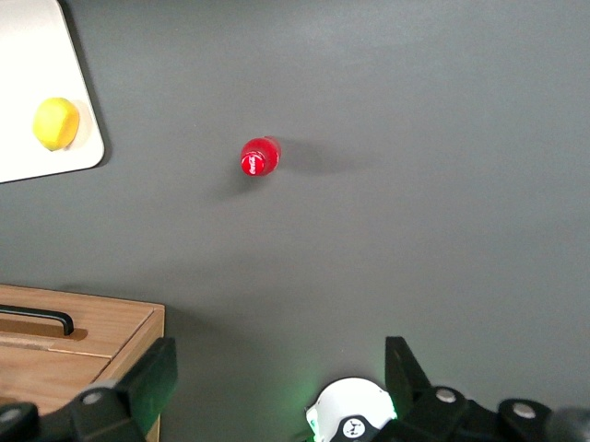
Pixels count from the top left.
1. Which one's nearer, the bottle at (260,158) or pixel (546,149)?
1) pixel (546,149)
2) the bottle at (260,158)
2
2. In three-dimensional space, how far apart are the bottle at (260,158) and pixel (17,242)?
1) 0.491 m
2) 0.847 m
1
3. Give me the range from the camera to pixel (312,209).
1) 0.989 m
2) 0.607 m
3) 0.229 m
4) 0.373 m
2
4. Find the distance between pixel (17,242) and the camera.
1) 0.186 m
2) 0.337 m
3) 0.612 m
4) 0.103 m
3
